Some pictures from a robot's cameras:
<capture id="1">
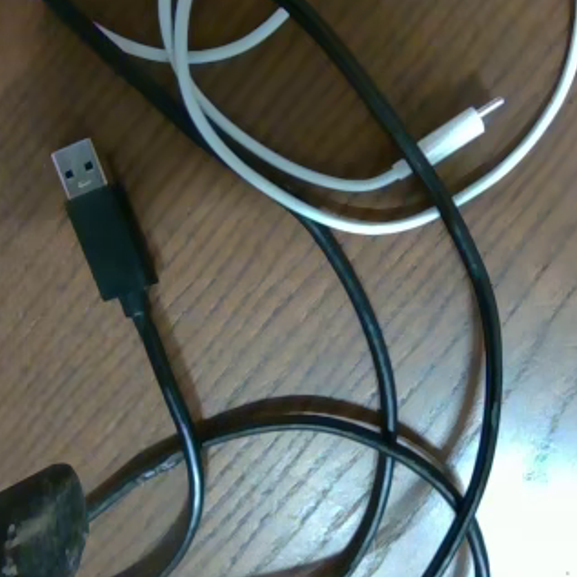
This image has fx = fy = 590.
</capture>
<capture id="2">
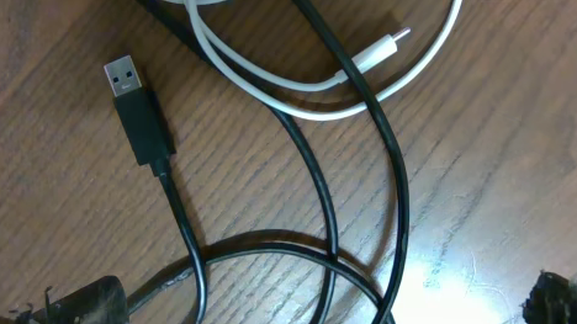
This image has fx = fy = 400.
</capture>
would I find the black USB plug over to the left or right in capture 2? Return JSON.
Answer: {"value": "left"}
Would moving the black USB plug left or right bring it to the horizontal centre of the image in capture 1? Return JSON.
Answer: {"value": "right"}
